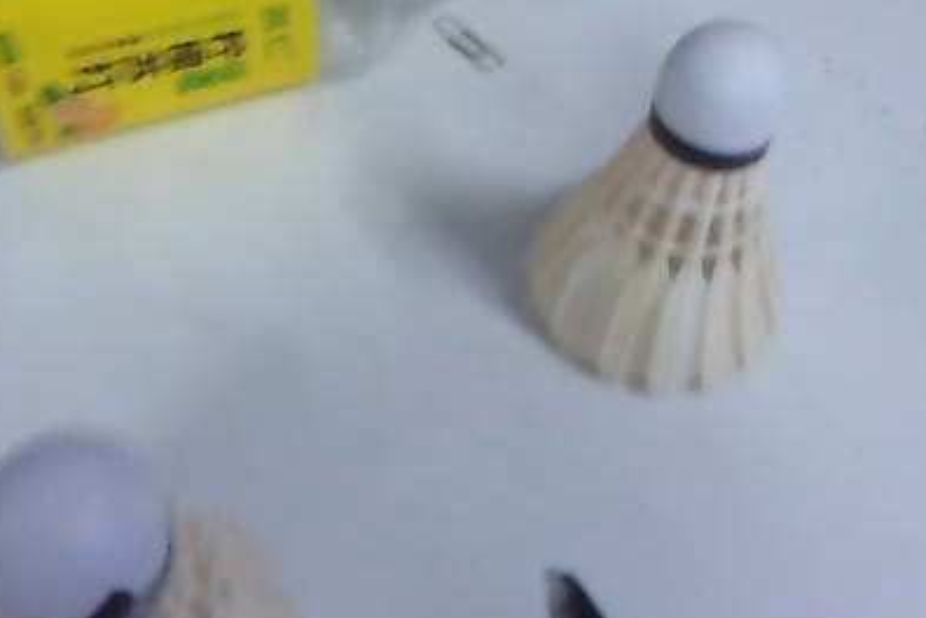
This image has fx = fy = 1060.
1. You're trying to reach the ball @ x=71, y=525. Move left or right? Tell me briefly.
Left!
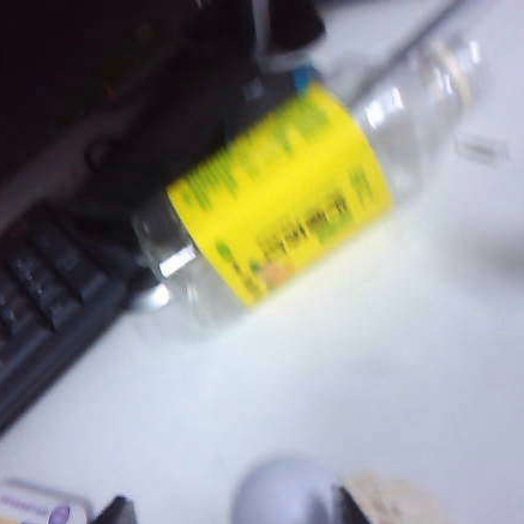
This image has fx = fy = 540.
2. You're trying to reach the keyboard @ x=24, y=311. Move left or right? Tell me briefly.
Left!
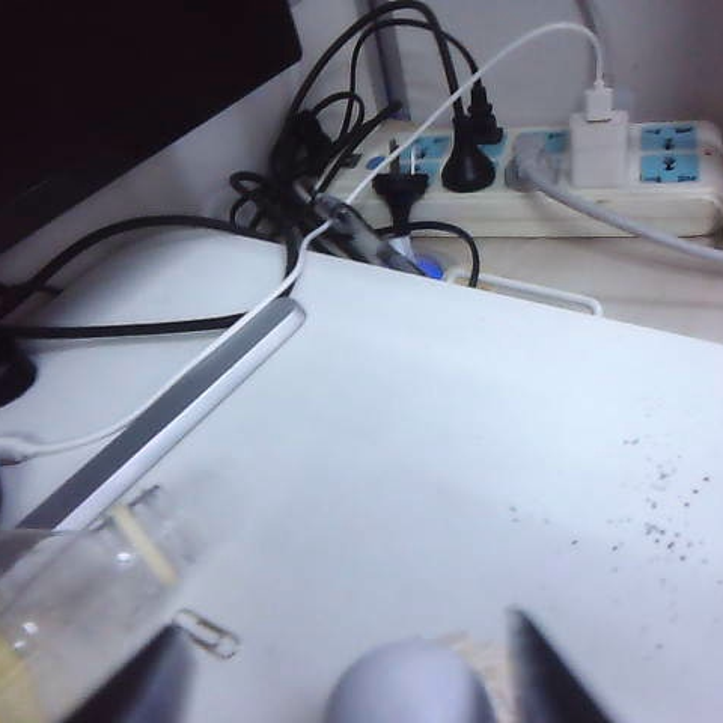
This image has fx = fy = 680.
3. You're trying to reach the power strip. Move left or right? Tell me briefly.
Right!
